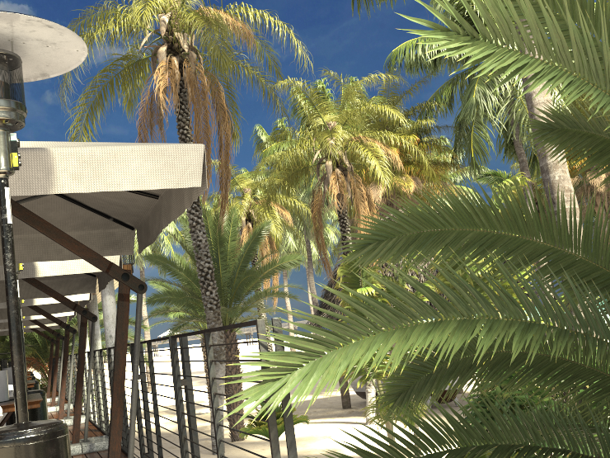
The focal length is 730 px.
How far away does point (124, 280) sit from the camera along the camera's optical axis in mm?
4431

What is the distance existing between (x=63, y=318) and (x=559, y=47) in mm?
14127

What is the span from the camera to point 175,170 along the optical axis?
3.46 metres

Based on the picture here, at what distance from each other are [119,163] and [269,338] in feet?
82.4

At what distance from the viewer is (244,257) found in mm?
19093

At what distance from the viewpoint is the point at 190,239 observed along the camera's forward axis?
19.8 metres

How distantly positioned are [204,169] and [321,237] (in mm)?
16463

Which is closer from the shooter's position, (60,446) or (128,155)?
(60,446)

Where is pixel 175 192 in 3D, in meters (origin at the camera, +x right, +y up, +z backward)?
(-0.74, 0.21, -4.24)

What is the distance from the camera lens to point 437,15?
6.94ft

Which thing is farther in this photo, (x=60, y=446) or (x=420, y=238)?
(x=420, y=238)

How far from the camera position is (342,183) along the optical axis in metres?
19.8

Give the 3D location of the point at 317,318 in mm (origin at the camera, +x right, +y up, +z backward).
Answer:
(46, -324, -2623)

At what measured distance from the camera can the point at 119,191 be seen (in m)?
4.71

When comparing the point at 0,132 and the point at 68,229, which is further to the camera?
the point at 68,229

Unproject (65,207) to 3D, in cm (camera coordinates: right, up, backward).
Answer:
(-169, 15, -520)

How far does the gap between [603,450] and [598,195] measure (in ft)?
102

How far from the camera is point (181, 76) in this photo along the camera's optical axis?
18.5 m

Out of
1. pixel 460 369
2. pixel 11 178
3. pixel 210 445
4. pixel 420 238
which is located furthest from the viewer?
pixel 210 445

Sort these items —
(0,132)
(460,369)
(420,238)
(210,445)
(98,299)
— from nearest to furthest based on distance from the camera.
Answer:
(0,132), (420,238), (460,369), (210,445), (98,299)

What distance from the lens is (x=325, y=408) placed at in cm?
2505

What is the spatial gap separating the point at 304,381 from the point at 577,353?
1.95m

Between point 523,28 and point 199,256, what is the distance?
16.0 m
